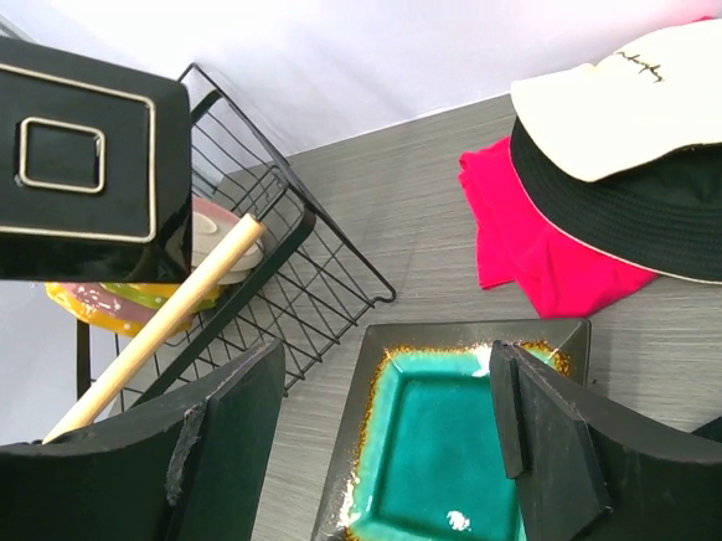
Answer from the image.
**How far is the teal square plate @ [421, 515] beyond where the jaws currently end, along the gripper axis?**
Approx. 2.6 centimetres

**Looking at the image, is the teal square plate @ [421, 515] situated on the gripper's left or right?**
Right

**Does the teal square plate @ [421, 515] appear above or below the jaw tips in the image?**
Below

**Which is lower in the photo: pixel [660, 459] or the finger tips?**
Pixel [660, 459]

